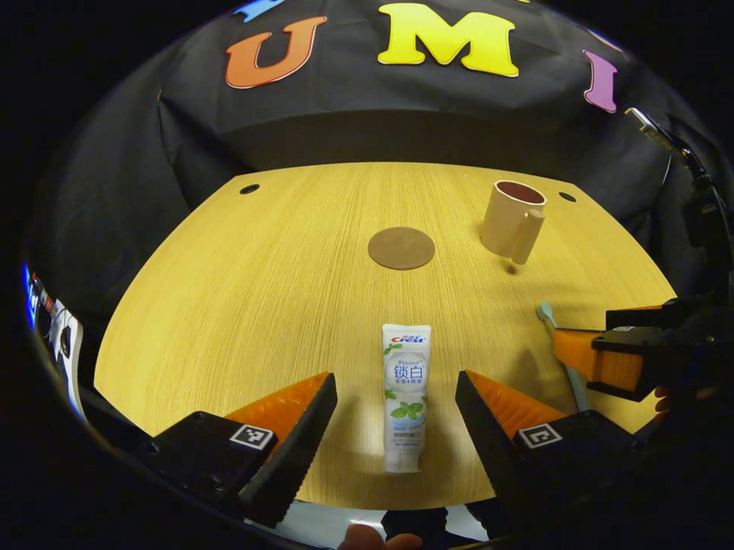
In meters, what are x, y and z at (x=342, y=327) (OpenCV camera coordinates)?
(-0.024, 0.055, 0.219)

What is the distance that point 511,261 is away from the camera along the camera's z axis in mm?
268

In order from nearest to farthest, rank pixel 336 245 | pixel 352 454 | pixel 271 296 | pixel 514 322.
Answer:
pixel 352 454, pixel 514 322, pixel 271 296, pixel 336 245

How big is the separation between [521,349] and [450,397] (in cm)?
8.7

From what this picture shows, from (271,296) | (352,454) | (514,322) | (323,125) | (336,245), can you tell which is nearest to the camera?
(352,454)

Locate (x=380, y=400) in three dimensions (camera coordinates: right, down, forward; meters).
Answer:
(0.007, 0.113, 0.169)

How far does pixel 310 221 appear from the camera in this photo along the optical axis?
346 millimetres

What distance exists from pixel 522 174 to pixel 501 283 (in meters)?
0.481

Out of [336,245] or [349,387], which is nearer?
[349,387]

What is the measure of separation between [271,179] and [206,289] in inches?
13.61

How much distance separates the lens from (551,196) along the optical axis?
412mm

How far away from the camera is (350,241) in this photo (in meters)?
0.307

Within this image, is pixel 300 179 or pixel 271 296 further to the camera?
pixel 300 179

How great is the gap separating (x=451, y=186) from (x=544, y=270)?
0.874ft

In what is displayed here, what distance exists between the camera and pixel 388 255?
0.283m

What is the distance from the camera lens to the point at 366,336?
21.1 cm

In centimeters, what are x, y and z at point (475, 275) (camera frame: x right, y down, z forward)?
(12.3, 0.0, 25.5)

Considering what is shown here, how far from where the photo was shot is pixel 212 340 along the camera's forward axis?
0.210 metres

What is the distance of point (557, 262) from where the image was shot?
10.24 inches

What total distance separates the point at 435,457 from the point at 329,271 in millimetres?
234

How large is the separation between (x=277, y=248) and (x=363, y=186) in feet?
0.712

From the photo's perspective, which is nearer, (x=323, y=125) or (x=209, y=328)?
(x=209, y=328)

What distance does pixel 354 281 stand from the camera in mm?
258
